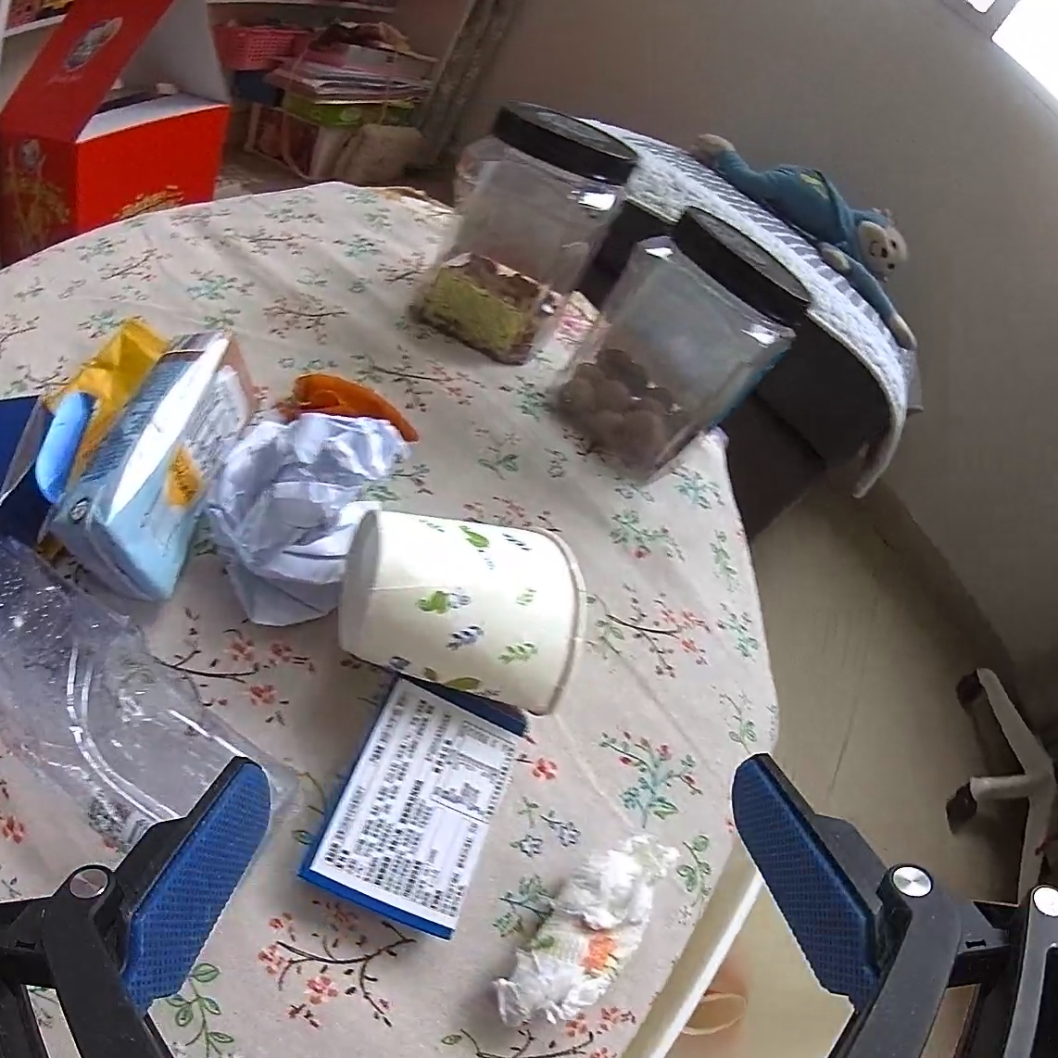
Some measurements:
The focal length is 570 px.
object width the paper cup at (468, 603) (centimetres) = 6.1
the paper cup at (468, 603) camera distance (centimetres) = 19.4
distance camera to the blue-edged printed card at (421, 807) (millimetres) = 190
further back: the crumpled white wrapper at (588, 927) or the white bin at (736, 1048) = white bin
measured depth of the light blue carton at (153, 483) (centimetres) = 17.9
